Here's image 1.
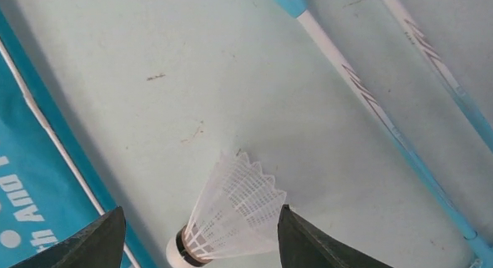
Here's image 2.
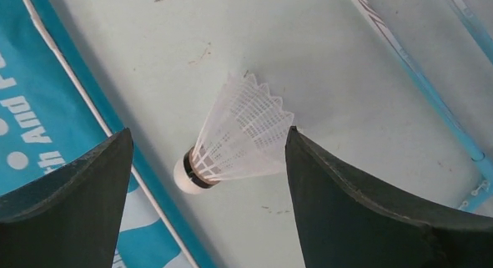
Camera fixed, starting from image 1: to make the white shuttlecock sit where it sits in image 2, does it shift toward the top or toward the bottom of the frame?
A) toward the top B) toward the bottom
A) toward the top
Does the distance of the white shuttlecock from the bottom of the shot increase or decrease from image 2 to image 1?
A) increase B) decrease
B) decrease
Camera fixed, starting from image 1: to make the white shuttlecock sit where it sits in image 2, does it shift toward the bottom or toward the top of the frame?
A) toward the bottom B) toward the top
B) toward the top
